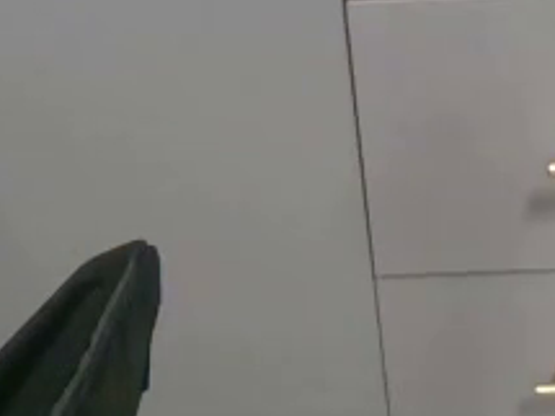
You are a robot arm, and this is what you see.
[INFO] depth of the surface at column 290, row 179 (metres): 0.629
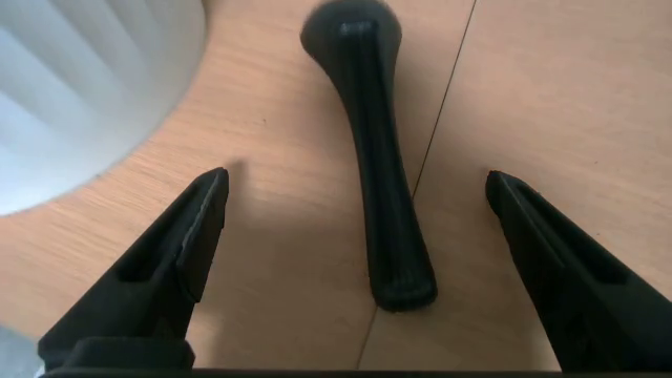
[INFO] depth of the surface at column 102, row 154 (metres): 0.126
